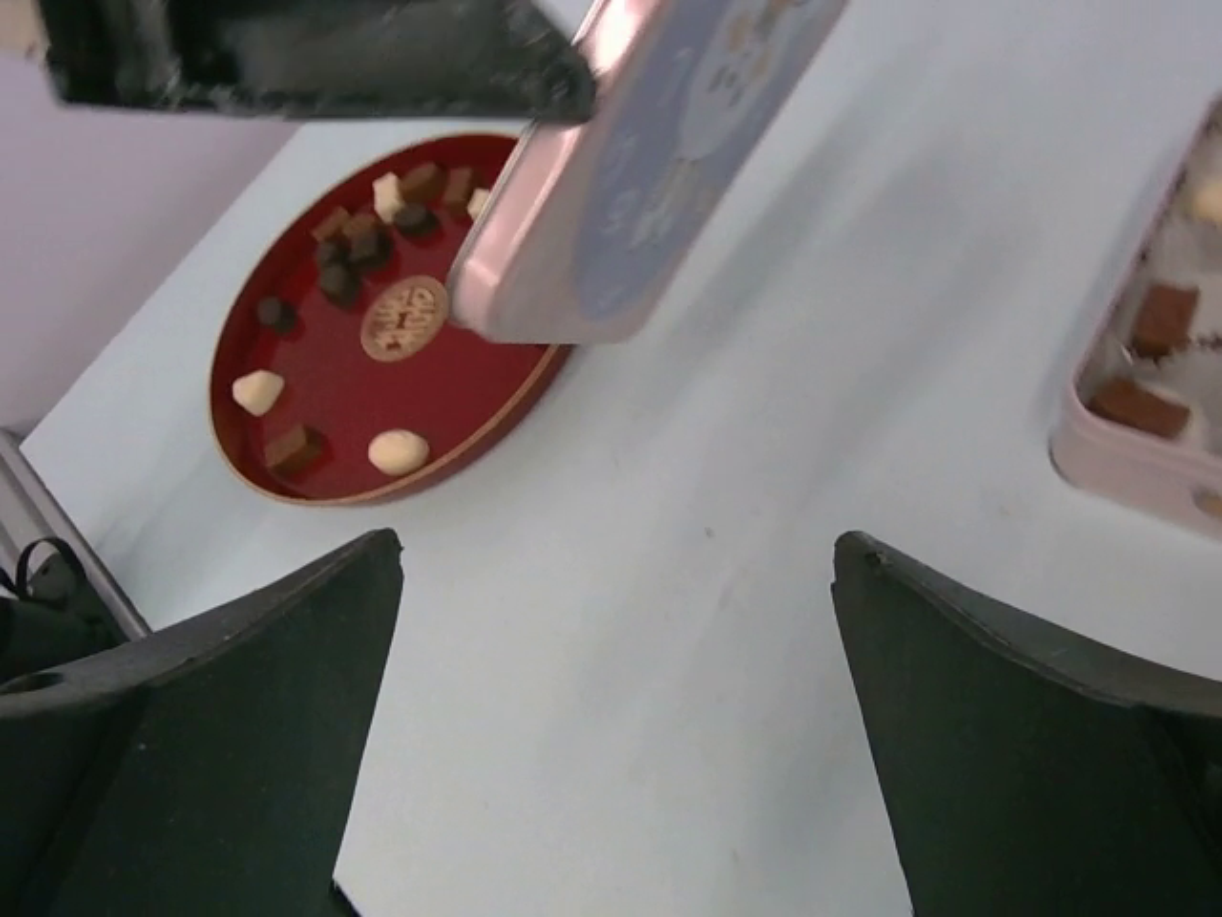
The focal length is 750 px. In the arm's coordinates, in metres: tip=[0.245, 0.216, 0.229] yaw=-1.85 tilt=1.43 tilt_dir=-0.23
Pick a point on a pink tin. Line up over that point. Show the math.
Pink tin: at (1135, 444)
Spot straight below the gripper: (797, 733)
Gap right in the picture ≈ 0.144 m
Gap up in the picture ≈ 0.083 m
Picture right, in the arm's axes = (cos(yaw), sin(yaw)) = (cos(-1.85), sin(-1.85)) = (-0.276, -0.961)
Picture up, in the arm's axes = (-sin(yaw), cos(yaw)) = (0.961, -0.276)
Move = gap right · picture right + gap up · picture up = 0.144 · (-0.276, -0.961) + 0.083 · (0.961, -0.276) = (0.040, -0.161) m
New position = tip + move = (0.245, 0.216) + (0.040, -0.161) = (0.285, 0.055) m
Distance to move = √(0.040² + (-0.161)²) = 0.166 m
Already lined up (within 0.02 m)? 0.166 ≥ 0.02, so no
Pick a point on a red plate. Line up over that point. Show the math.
Red plate: at (464, 390)
Spot straight below the gripper: (797, 733)
Gap right in the picture ≈ -0.179 m
Gap up in the picture ≈ 0.217 m
Picture right, in the arm's axes = (cos(yaw), sin(yaw)) = (cos(-1.85), sin(-1.85)) = (-0.276, -0.961)
Picture up, in the arm's axes = (-sin(yaw), cos(yaw)) = (0.961, -0.276)
Move = gap right · picture right + gap up · picture up = -0.179 · (-0.276, -0.961) + 0.217 · (0.961, -0.276) = (0.258, 0.112) m
New position = tip + move = (0.245, 0.216) + (0.258, 0.112) = (0.503, 0.328) m
Distance to move = √(0.258² + 0.112²) = 0.281 m
Already lined up (within 0.02 m)? 0.281 ≥ 0.02, so no
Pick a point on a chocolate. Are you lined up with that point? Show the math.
Chocolate: at (1169, 306)
Spot straight below the gripper: (797, 733)
Gap right in the picture ≈ 0.183 m
Gap up in the picture ≈ 0.156 m
Picture right, in the arm's axes = (cos(yaw), sin(yaw)) = (cos(-1.85), sin(-1.85)) = (-0.276, -0.961)
Picture up, in the arm's axes = (-sin(yaw), cos(yaw)) = (0.961, -0.276)
Move = gap right · picture right + gap up · picture up = 0.183 · (-0.276, -0.961) + 0.156 · (0.961, -0.276) = (0.099, -0.219) m
New position = tip + move = (0.245, 0.216) + (0.099, -0.219) = (0.344, -0.003) m
Distance to move = √(0.099² + (-0.219)²) = 0.240 m
Lined up (within 0.02 m)? 0.240 ≥ 0.02, so no
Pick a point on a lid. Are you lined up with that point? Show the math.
Lid: at (600, 205)
Spot straight below the gripper: (797, 733)
Gap right in the picture ≈ -0.004 m
Gap up in the picture ≈ 0.100 m
Picture right, in the arm's axes = (cos(yaw), sin(yaw)) = (cos(-1.85), sin(-1.85)) = (-0.276, -0.961)
Picture up, in the arm's axes = (-sin(yaw), cos(yaw)) = (0.961, -0.276)
Move = gap right · picture right + gap up · picture up = -0.004 · (-0.276, -0.961) + 0.100 · (0.961, -0.276) = (0.097, -0.024) m
New position = tip + move = (0.245, 0.216) + (0.097, -0.024) = (0.342, 0.192) m
Distance to move = √(0.097² + (-0.024)²) = 0.100 m
Lined up (within 0.02 m)? 0.100 ≥ 0.02, so no
